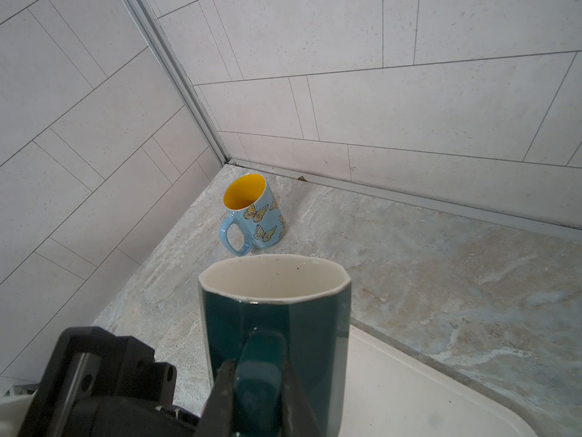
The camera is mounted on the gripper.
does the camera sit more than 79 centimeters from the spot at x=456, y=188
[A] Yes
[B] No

[B]

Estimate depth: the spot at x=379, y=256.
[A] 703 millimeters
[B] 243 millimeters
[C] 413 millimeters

[C]

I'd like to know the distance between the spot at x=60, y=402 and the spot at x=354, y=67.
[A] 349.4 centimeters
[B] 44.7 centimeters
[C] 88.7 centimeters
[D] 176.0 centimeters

[B]

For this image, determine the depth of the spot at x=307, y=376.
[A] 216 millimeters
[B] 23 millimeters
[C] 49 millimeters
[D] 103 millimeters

[D]

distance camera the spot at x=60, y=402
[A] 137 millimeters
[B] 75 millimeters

[B]

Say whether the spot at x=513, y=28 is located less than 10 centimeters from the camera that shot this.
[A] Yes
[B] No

[B]

